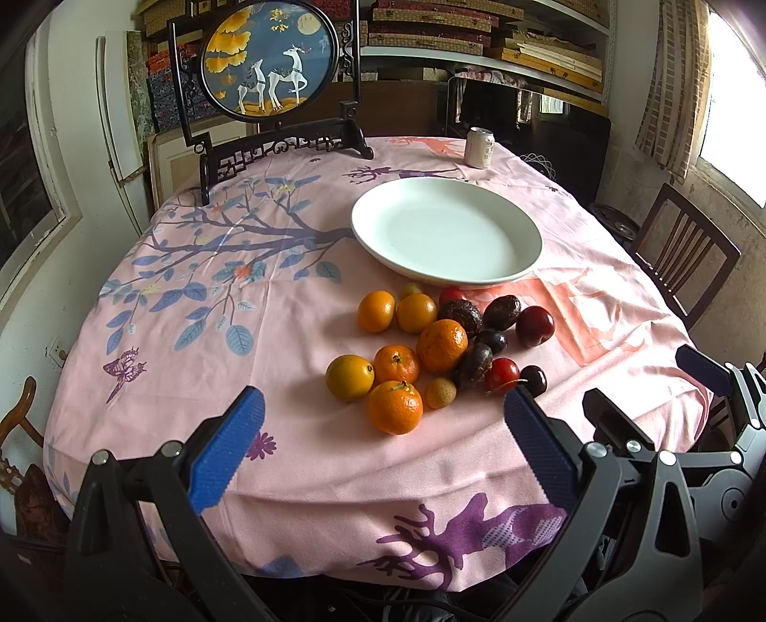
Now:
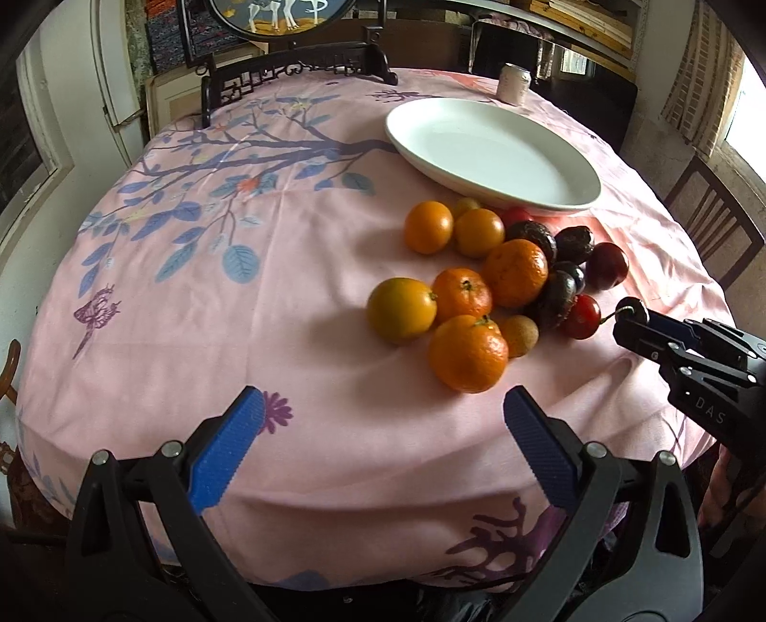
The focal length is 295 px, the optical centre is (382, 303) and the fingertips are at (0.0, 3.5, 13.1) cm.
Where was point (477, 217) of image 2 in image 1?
[413, 302]
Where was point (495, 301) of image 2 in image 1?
[422, 369]
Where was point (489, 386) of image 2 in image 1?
[407, 430]
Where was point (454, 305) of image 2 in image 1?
[386, 373]
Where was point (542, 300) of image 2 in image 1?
[459, 367]
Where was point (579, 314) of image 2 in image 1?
[495, 374]
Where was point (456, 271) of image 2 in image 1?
[389, 348]
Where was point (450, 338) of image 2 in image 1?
[377, 398]
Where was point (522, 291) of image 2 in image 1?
[442, 361]
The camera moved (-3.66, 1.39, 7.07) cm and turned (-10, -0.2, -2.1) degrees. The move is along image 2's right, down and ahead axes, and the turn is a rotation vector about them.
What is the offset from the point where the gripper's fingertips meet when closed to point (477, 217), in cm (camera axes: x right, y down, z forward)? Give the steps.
Same point in image 1: (413, 302)
Lens distortion: too large to triangulate
Estimated depth ≈ 18.9 cm
Right of the camera ≈ 6.5 cm
Down from the camera ≈ -5.9 cm
From the fingertips = (right, down, depth) − fingertips = (6.5, -5.9, 18.9) − (0.0, 3.5, 13.1) = (6.5, -9.4, 5.8) cm
Between the fingers? no
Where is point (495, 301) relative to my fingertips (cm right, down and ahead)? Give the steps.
Same point in image 1: (422, 369)
Lens distortion: too large to triangulate
Estimated depth ≈ 17.2 cm
Right of the camera ≈ 6.9 cm
Down from the camera ≈ -0.1 cm
From the fingertips = (right, down, depth) − fingertips = (6.9, -0.1, 17.2) − (0.0, 3.5, 13.1) = (6.9, -3.6, 4.1) cm
Between the fingers? no
